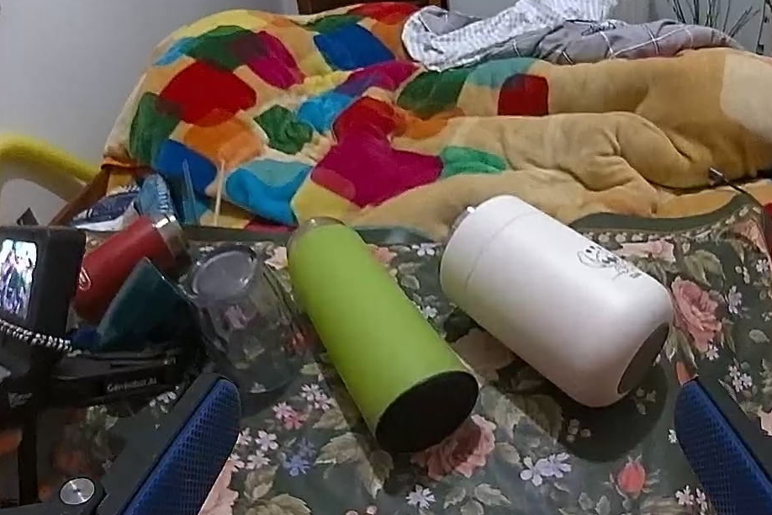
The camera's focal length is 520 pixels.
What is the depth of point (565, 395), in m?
0.309
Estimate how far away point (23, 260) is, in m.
0.223
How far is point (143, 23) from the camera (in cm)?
159.4
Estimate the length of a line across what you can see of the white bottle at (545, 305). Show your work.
Actual size ≈ 7.7 cm
Edges: (515, 352), (589, 240)
Apparent size = sqrt((589 - 515)^2 + (352 - 240)^2) = 134 px
